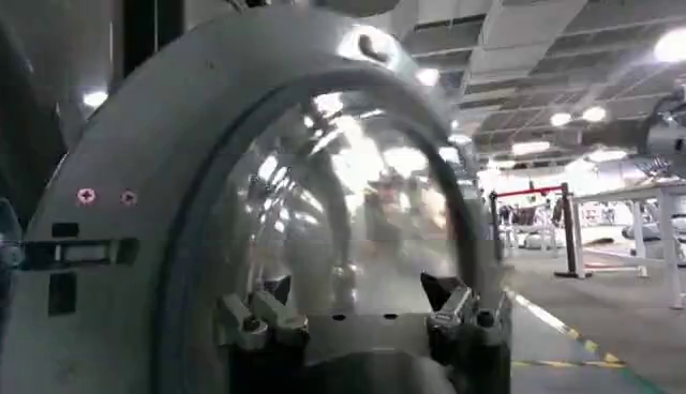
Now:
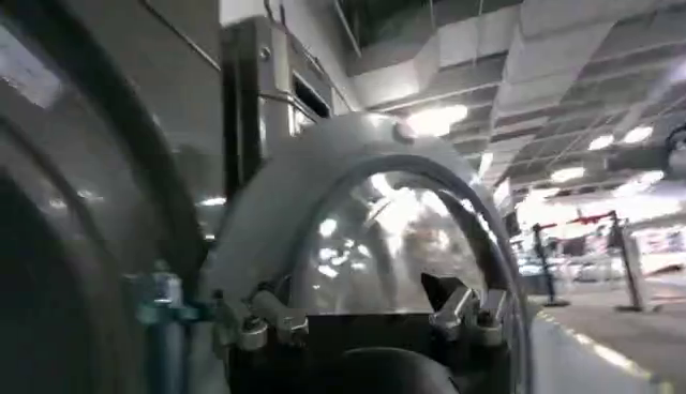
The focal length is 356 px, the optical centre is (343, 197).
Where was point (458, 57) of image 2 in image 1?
[436, 15]
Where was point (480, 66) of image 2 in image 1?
[457, 28]
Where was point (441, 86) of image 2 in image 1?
[415, 45]
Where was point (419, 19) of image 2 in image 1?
out of view
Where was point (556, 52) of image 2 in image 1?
[532, 22]
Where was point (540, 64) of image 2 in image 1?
[515, 33]
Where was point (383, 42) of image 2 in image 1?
out of view
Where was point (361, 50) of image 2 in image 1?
out of view
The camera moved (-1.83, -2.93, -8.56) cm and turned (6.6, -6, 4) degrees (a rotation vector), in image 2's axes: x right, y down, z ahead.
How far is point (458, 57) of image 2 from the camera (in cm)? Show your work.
In image 1: (436, 15)
Lens distortion: small
With the camera's turn undone = (436, 15) rotated by (-6.6, 6, -4) degrees = (460, 52)
Parallax in y = 52 - 57 = -5 px, too small to triangulate
Depth ~ 527.2 cm
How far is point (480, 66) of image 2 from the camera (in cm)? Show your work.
In image 1: (457, 28)
Lens distortion: small
With the camera's turn undone = (457, 28) rotated by (-6.6, 6, -4) degrees = (482, 62)
Parallax in y = 62 - 66 = -4 px, too small to triangulate
Depth ~ 548.4 cm
